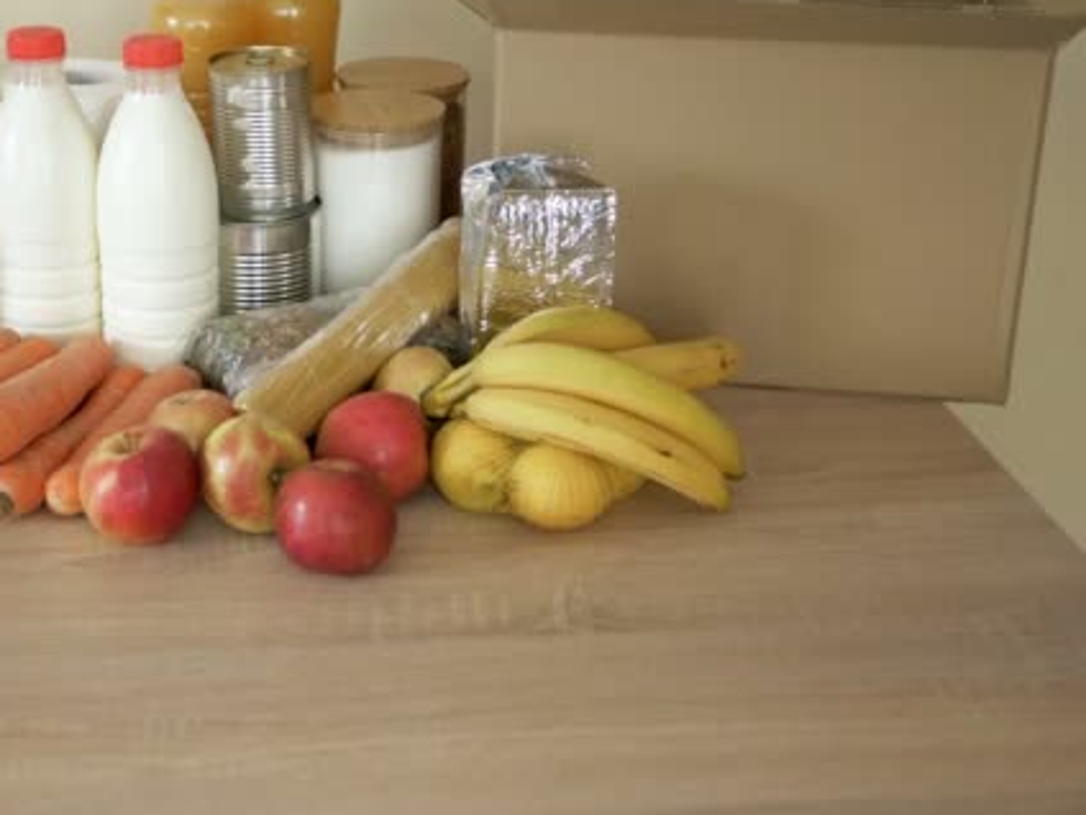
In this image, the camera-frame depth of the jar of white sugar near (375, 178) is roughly 2.0 m.
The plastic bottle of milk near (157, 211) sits 1.9 m from the camera.
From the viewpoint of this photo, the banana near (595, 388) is 1.8 m away.
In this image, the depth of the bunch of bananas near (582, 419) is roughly 1.8 m.
